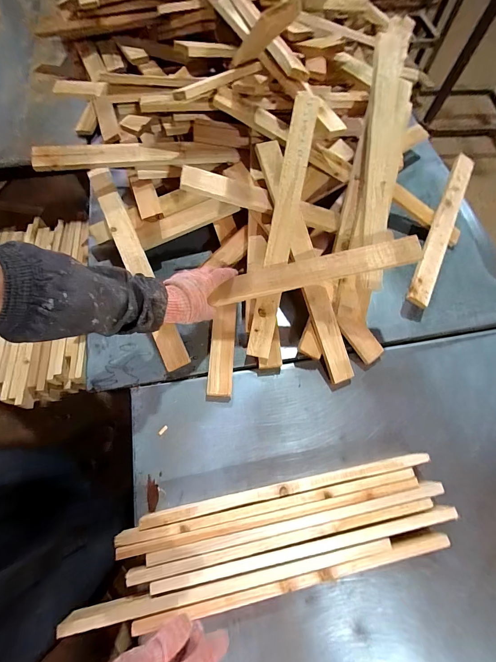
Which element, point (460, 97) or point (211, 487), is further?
point (460, 97)

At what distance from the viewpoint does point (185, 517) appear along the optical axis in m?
0.48

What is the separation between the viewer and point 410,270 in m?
0.68

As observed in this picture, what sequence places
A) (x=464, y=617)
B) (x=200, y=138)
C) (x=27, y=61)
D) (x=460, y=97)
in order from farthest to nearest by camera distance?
1. (x=460, y=97)
2. (x=27, y=61)
3. (x=200, y=138)
4. (x=464, y=617)

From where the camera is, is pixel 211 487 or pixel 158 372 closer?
pixel 211 487

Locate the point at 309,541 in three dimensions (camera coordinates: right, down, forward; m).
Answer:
(0.096, 0.332, 0.474)

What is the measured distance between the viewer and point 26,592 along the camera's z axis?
44.4cm

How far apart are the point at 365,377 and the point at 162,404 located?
41.7cm

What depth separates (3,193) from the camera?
160.7 centimetres

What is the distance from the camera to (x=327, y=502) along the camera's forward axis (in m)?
0.49

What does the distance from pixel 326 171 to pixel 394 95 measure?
0.597ft

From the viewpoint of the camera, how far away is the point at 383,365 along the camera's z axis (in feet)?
2.07

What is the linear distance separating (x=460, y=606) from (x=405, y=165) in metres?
1.00

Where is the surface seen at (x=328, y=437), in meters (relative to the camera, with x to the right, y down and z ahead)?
(0.155, 0.206, 0.578)

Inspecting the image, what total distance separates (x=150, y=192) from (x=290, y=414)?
1.874 ft

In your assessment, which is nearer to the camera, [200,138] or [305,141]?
[305,141]

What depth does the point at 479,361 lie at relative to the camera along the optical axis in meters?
0.65

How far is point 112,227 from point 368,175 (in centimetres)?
54.6

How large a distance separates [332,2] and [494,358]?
3.494 ft

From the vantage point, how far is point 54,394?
2.411 ft

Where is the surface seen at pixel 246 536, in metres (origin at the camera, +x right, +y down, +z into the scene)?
(-0.002, 0.322, 0.471)

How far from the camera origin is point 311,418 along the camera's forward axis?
0.59 m

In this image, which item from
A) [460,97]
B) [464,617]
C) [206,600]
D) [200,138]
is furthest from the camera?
[460,97]
